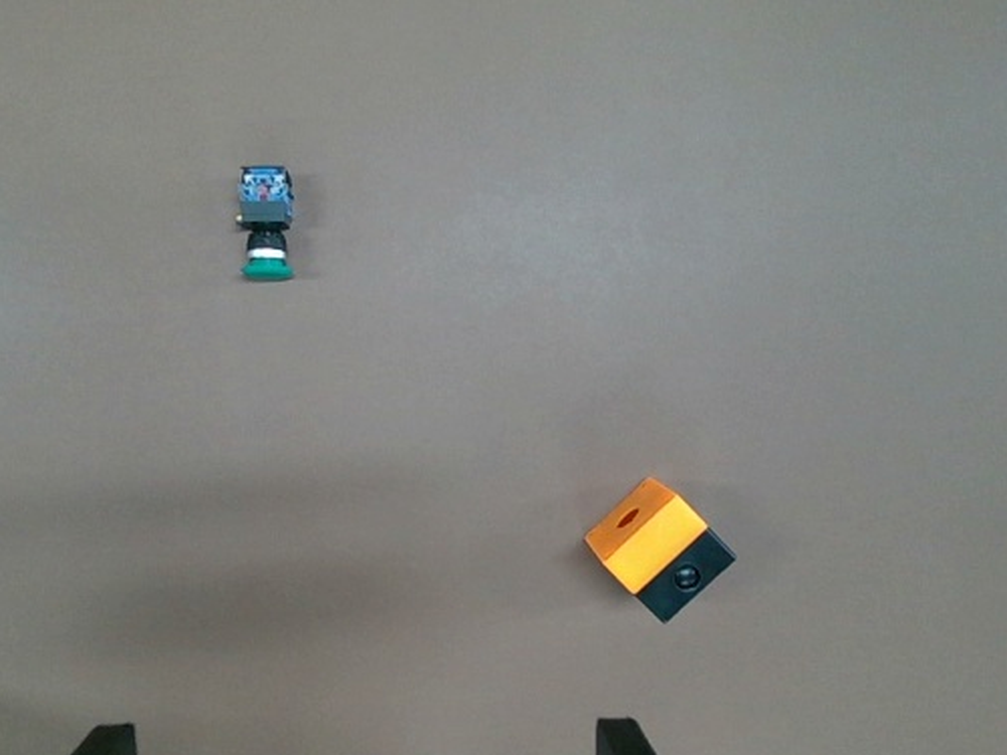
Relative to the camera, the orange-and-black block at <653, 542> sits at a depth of 55.0 cm.
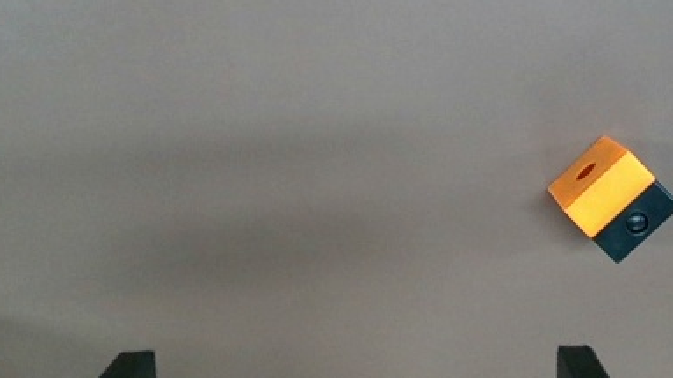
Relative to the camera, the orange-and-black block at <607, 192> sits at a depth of 55.0 cm.
